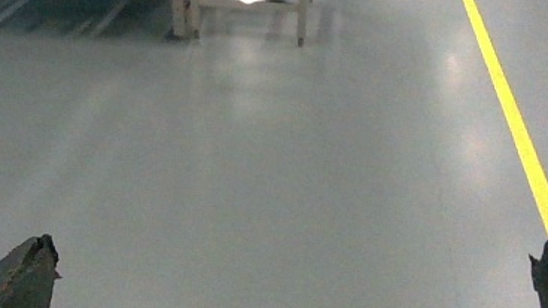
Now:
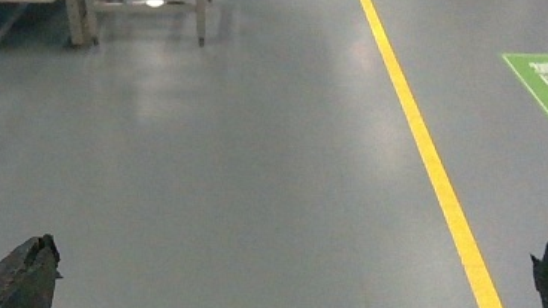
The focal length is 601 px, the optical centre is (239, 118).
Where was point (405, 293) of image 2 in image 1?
out of view
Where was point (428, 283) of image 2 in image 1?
out of view
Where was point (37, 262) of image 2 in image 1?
on the gripper
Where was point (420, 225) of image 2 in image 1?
[523, 248]
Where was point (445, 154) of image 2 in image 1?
out of view
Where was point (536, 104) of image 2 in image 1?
out of view
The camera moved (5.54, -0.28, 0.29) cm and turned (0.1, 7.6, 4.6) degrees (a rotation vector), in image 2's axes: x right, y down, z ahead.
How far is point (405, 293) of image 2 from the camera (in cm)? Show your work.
In image 1: out of view, so can't triangulate
Depth ≈ 139.7 cm
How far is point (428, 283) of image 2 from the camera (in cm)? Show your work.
In image 1: out of view, so can't triangulate
Depth ≈ 142.6 cm
